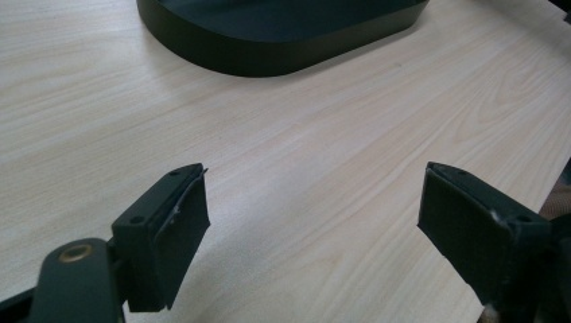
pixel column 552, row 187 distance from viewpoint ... 22.1 centimetres
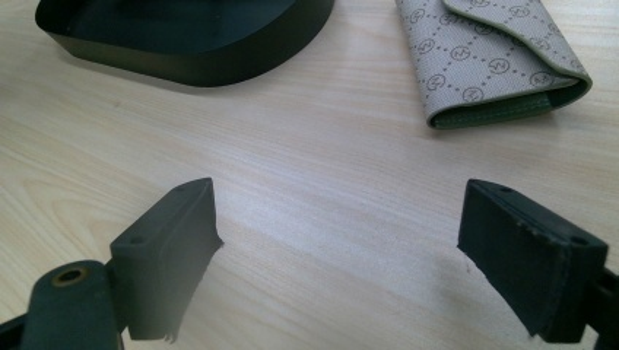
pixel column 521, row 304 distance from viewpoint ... 7.3 centimetres
